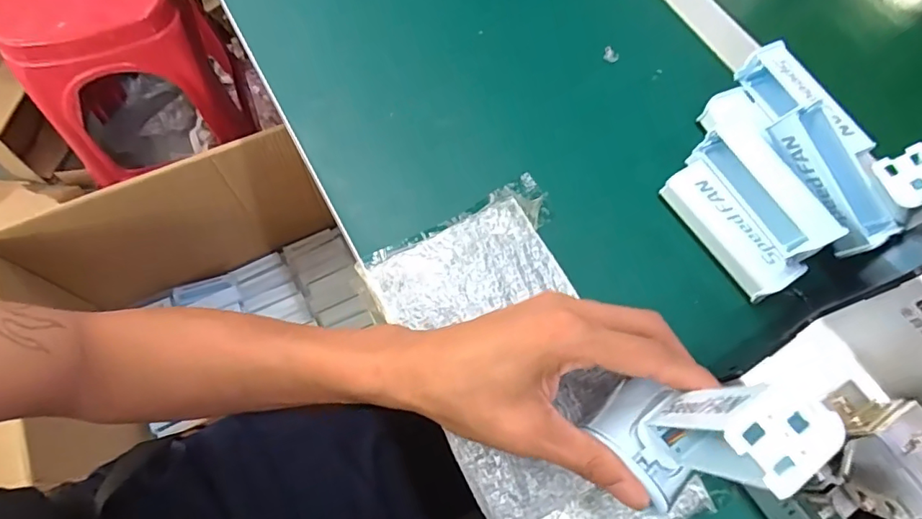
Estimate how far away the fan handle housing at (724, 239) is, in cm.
35.3
